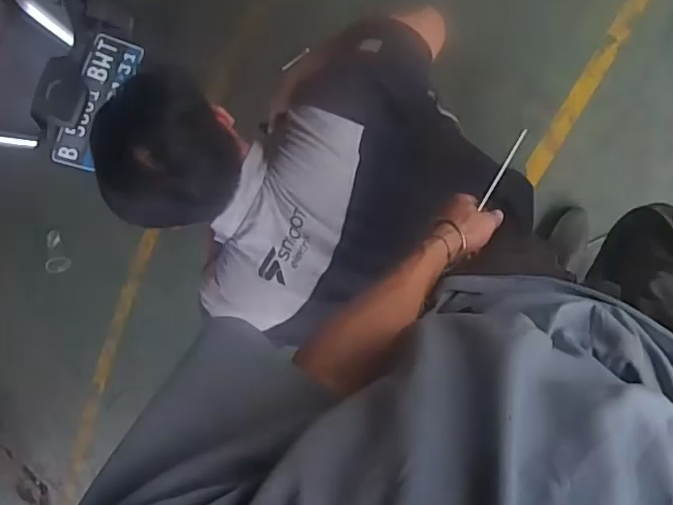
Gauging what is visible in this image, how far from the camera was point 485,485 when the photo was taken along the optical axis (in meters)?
0.23

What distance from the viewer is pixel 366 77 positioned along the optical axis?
853 mm

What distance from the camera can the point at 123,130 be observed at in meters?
0.75

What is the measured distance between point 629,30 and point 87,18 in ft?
4.08

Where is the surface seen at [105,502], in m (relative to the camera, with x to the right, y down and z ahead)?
(-0.101, 0.103, 0.225)

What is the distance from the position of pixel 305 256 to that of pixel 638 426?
58.2 centimetres

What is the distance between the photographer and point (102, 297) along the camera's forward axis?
188.5 cm

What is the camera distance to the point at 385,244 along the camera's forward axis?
0.86m

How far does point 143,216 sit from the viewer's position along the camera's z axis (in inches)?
30.80

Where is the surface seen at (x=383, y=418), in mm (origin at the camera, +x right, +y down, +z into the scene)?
(20, 79, 284)

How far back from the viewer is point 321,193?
33.46 inches

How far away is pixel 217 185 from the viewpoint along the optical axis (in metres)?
0.82

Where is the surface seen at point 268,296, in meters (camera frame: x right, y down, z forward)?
(-0.103, 0.066, 0.902)

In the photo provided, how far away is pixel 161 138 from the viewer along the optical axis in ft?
2.48
